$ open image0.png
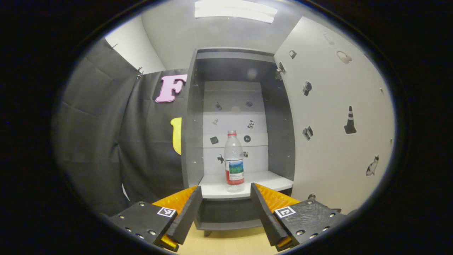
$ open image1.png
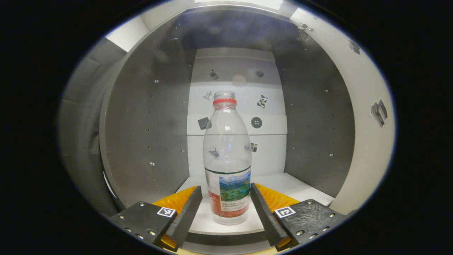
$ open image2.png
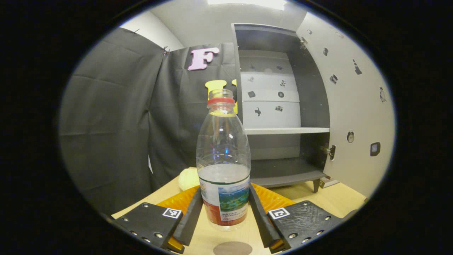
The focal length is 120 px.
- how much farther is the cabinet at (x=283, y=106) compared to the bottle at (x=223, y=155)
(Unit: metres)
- By about 0.500 meters.
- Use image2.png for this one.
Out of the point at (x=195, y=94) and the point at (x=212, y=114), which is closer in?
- The point at (x=212, y=114).
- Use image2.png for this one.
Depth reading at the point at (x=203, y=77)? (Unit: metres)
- Roughly 0.842 meters from the viewpoint.
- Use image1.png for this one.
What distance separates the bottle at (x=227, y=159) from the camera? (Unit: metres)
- Depth: 0.123 meters.
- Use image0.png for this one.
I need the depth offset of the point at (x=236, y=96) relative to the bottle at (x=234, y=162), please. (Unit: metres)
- The point at (x=236, y=96) is 0.339 meters farther back.
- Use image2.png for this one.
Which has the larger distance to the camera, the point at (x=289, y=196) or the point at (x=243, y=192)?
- the point at (x=289, y=196)
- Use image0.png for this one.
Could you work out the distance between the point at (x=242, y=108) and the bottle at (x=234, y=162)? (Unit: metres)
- That's roughly 0.423 meters.
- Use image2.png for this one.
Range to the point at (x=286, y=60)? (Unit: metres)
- About 0.593 meters.
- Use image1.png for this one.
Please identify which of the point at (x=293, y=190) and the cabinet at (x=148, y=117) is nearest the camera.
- The nearer one is the cabinet at (x=148, y=117).
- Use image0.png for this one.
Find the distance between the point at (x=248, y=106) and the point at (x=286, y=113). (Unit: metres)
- 0.292 meters
